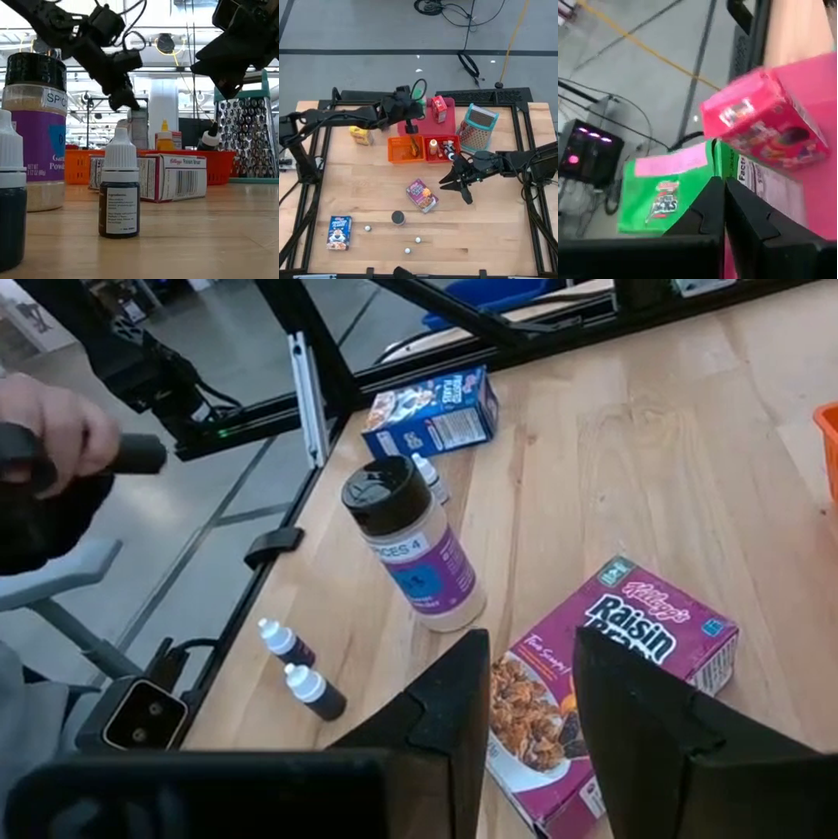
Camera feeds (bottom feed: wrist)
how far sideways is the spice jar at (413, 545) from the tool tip Left 47 mm
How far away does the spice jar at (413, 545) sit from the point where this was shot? 274 mm
